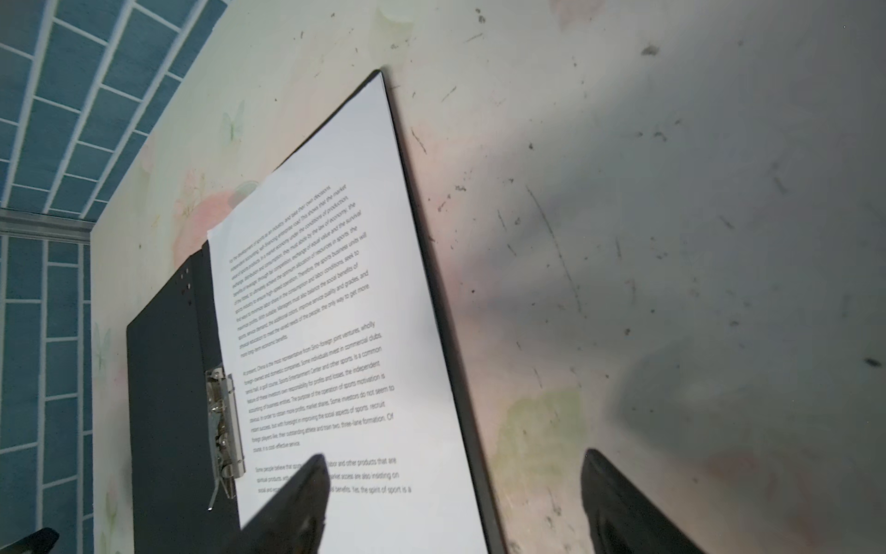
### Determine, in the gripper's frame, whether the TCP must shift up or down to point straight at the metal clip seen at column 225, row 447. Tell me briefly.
It's down in the gripper's frame.

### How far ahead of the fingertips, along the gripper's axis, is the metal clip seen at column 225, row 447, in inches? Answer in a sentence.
The approach-axis offset between the TCP and the metal clip seen at column 225, row 447 is 4.1 in.

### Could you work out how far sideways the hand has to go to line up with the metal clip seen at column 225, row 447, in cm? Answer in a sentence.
Laterally, the metal clip seen at column 225, row 447 lies away from the gripper tips by 17.5 cm to the left.

